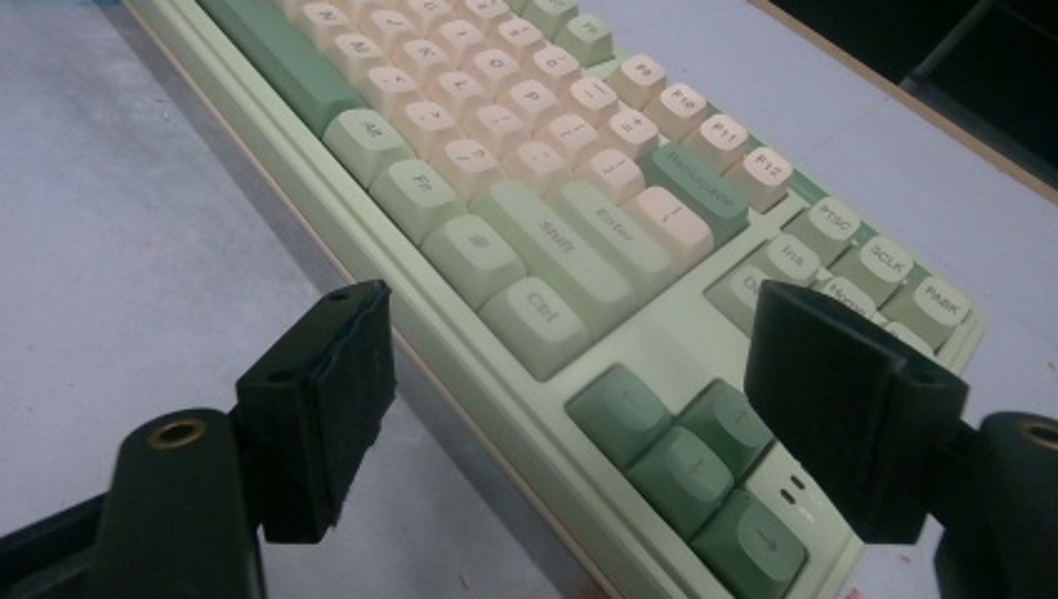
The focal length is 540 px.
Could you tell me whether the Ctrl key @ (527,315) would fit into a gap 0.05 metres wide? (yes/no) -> yes
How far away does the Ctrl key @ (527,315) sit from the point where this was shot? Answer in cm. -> 12.6 centimetres
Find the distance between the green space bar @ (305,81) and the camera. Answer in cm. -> 15.5 centimetres
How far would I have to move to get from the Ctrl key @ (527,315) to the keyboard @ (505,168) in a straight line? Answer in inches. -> 2.1 inches
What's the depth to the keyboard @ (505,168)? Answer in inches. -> 6.3 inches
